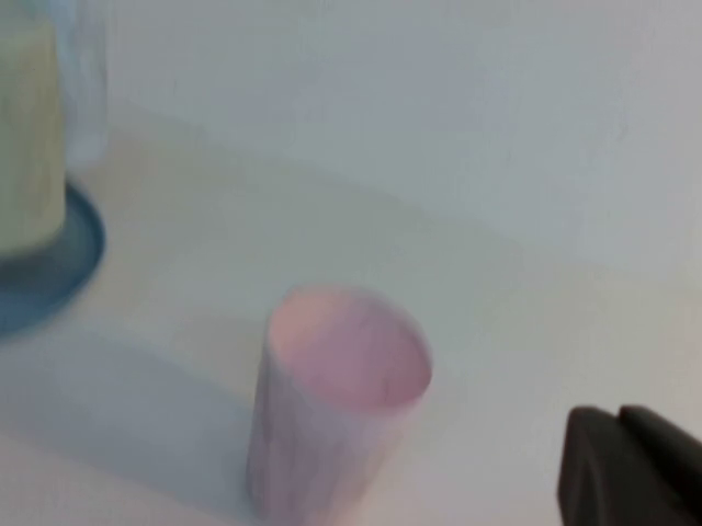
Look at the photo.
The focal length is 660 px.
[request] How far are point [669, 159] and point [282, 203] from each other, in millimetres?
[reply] About 345 millimetres, straight-line.
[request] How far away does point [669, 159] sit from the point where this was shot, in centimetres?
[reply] Its depth is about 59.6 centimetres.
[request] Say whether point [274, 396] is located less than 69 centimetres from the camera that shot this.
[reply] Yes
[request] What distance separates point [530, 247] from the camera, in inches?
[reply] Approximately 25.7 inches.
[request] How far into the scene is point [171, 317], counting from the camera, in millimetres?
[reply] 416 millimetres or so.
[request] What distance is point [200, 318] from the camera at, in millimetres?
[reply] It's roughly 423 millimetres from the lens.
